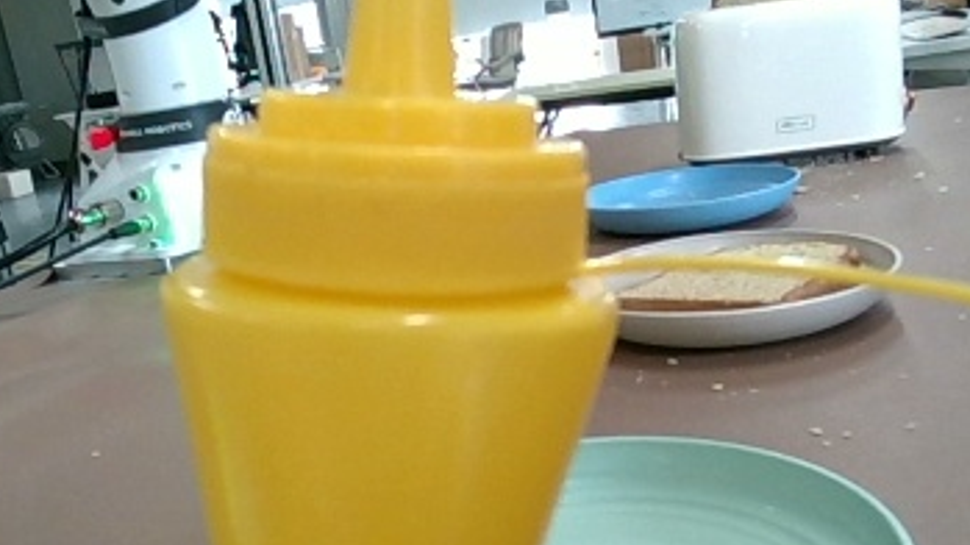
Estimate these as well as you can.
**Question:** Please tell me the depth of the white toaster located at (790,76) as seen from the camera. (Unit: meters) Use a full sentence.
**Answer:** The white toaster located at (790,76) has a depth from the camera of 1.087 m.

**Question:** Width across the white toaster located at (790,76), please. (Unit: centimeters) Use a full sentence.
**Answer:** Width-wise, the white toaster located at (790,76) comes in at 15.1 cm.

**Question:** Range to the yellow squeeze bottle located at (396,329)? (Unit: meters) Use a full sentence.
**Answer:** The camera sees the yellow squeeze bottle located at (396,329) at a depth of 0.086 m.

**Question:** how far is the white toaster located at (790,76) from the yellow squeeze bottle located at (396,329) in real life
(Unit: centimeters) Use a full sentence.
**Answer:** Taking depth into account, the yellow squeeze bottle located at (396,329) and the white toaster located at (790,76) are 111.1 cm apart.

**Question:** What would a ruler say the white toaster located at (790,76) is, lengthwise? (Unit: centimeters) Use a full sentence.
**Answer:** Lengthwise, the white toaster located at (790,76) comes in at around 22.9 cm.

